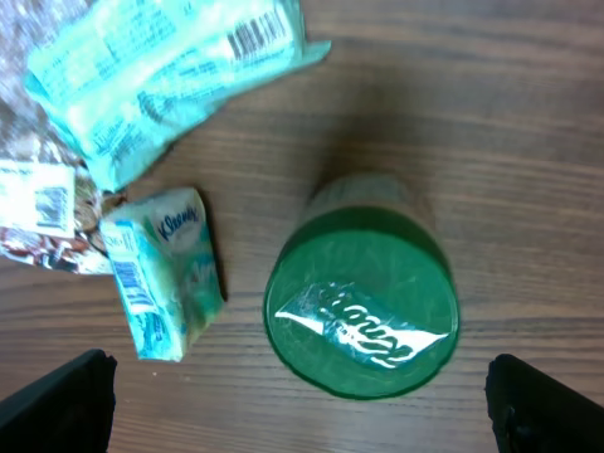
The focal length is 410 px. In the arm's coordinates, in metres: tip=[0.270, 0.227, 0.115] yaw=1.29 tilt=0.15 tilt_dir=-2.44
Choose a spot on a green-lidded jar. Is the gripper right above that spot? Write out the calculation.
Green-lidded jar: at (363, 313)
Spot straight below the gripper: (325, 297)
Offset right in the image ≈ 0.012 m
Offset up in the image ≈ -0.004 m
Image right, in the arm's axes = (cos(yaw), sin(yaw)) = (cos(1.29), sin(1.29)) = (0.277, 0.961)
Image up, in the arm's axes = (-sin(yaw), cos(yaw)) = (-0.961, 0.277)
Move = offset right · image right + offset up · image up = 0.012 · (0.277, 0.961) + (-0.004) · (-0.961, 0.277) = (0.007, 0.010) m
Goal = tip + move = (0.270, 0.227) + (0.007, 0.010) = (0.277, 0.237) m
Distance to move = √(0.007² + 0.010²) = 0.012 m
Lined up (within 0.02 m)? 0.012 < 0.02, so yes
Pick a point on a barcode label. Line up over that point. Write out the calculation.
Barcode label: at (262, 32)
Spot straight below the gripper: (325, 297)
Offset right in the image ≈ -0.035 m
Offset up in the image ≈ 0.084 m
Image right, in the arm's axes = (cos(yaw), sin(yaw)) = (cos(1.29), sin(1.29)) = (0.277, 0.961)
Image up, in the arm's axes = (-sin(yaw), cos(yaw)) = (-0.961, 0.277)
Move = offset right · image right + offset up · image up = -0.035 · (0.277, 0.961) + 0.084 · (-0.961, 0.277) = (-0.090, -0.010) m
Goal = tip + move = (0.270, 0.227) + (-0.090, -0.010) = (0.180, 0.217) m
Distance to move = √((-0.090)² + (-0.010)²) = 0.091 m
Lined up before moving (within 0.02 m)? 0.091 ≥ 0.02, so no
